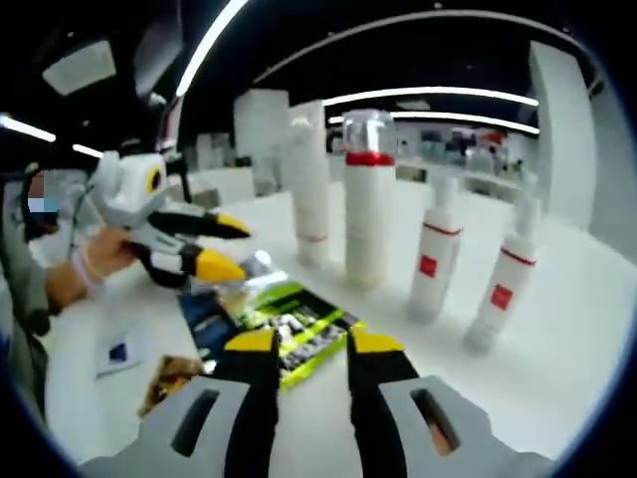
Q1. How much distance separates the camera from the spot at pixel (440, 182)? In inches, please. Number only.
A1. 4.9

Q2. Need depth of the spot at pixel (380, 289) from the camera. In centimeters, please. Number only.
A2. 20.3

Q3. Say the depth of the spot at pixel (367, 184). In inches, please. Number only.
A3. 6.5

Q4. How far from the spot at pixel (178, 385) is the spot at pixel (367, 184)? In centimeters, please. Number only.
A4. 21.2

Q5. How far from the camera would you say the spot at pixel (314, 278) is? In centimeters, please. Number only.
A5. 22.9

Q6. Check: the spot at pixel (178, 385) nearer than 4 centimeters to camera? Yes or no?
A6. no

